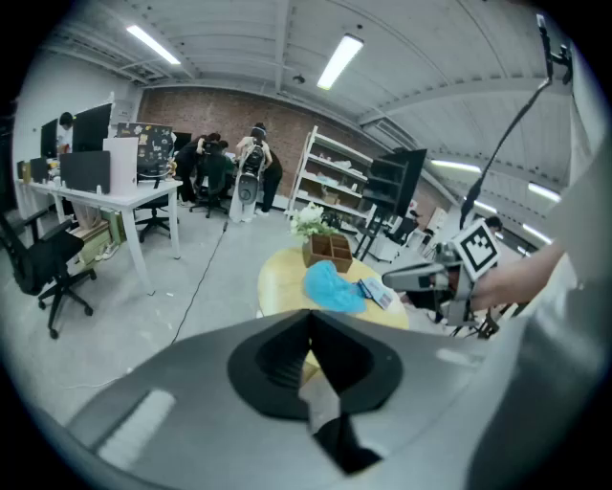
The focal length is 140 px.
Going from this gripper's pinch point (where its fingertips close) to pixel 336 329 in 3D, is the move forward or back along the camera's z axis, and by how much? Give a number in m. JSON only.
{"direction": "back", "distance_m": 0.033}

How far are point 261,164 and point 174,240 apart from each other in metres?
1.519

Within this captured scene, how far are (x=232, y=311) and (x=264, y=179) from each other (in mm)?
2408

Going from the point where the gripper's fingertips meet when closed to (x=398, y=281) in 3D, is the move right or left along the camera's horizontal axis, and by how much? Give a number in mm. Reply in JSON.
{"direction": "right", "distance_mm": 142}

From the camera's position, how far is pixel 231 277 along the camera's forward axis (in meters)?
1.272

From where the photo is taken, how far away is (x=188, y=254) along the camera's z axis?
4.229 feet

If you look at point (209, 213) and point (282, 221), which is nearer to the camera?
point (209, 213)

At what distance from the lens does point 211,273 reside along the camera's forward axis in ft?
3.976

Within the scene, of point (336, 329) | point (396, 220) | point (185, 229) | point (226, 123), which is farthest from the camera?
point (396, 220)

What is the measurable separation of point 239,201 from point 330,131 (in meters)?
2.776

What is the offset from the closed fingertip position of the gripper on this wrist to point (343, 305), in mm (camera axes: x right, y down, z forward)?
(104, 152, 301)

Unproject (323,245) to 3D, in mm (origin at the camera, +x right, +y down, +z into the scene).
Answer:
(77, 31, 660)

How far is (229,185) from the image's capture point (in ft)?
7.771

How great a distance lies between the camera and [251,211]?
7.864ft

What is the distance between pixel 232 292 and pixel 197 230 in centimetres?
118.9

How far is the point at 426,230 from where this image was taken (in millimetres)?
4884

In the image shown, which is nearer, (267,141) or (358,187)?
(267,141)

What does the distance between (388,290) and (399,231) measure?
120.08 inches

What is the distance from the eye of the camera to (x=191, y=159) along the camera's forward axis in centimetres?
179.0

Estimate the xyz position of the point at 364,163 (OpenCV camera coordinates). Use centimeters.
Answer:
(149.1, -194.9, 333.4)

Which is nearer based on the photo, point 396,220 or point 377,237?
point 377,237

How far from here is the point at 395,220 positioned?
12.344 ft

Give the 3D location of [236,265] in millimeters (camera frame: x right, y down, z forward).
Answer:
(-746, 287, 1430)

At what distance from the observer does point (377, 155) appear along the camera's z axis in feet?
11.576

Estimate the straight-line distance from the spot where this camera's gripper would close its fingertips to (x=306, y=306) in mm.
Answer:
334

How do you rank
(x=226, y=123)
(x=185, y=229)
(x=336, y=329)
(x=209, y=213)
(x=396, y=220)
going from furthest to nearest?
(x=396, y=220)
(x=226, y=123)
(x=209, y=213)
(x=185, y=229)
(x=336, y=329)

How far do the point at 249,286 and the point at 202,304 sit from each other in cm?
44.0
